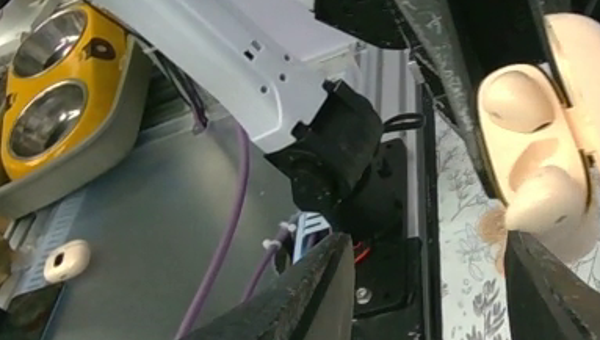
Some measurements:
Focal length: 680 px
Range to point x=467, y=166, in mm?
approximately 622 mm
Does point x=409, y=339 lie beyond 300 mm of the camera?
yep
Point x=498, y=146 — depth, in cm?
approximately 16.5 cm
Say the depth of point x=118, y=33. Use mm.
approximately 1072 mm
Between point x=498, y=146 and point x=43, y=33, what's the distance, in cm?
approximately 111.3 cm
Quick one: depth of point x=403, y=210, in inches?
approximately 24.1 in
